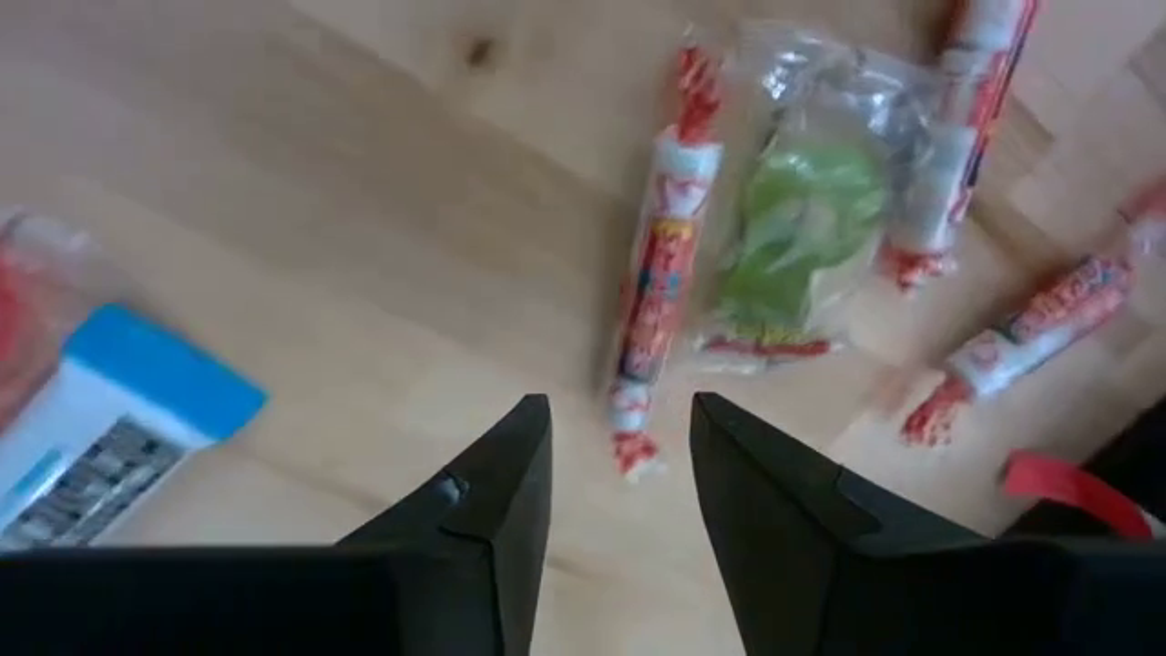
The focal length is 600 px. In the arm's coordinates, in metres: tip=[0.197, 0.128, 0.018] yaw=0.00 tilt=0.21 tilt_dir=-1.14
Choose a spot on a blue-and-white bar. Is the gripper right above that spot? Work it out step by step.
Blue-and-white bar: pixel (110, 420)
Spot straight below the gripper: (619, 357)
Error right in the image: about -0.100 m
Error up in the image: about -0.003 m
Image right, in the arm's axes = (cos(yaw), sin(yaw)) = (cos(0.00), sin(0.00)) = (1.000, 0.000)
Image up, in the arm's axes = (-sin(yaw), cos(yaw)) = (0.000, 1.000)
Move = error right * image right + error up * image up = -0.100 * (1.000, 0.000) + (-0.003) * (0.000, 1.000) = (-0.100, -0.003) m
New position = tip + move = (0.197, 0.128) + (-0.100, -0.003) = (0.097, 0.125) m
Length of the move = sqrt((-0.100)^2 + (-0.003)^2) = 0.100 m
Lined up (within 0.02 m)? 0.100 >= 0.02, so no
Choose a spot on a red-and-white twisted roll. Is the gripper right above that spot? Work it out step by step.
Red-and-white twisted roll: pixel (660, 292)
Spot straight below the gripper: (619, 357)
Error right in the image: about 0.008 m
Error up in the image: about 0.016 m
Image right, in the arm's axes = (cos(yaw), sin(yaw)) = (cos(0.00), sin(0.00)) = (1.000, 0.000)
Image up, in the arm's axes = (-sin(yaw), cos(yaw)) = (0.000, 1.000)
Move = error right * image right + error up * image up = 0.008 * (1.000, 0.000) + 0.016 * (0.000, 1.000) = (0.008, 0.016) m
New position = tip + move = (0.197, 0.128) + (0.008, 0.016) = (0.205, 0.144) m
Length of the move = sqrt(0.008^2 + 0.016^2) = 0.018 m
Lined up (within 0.02 m)? 0.018 < 0.02, so yes
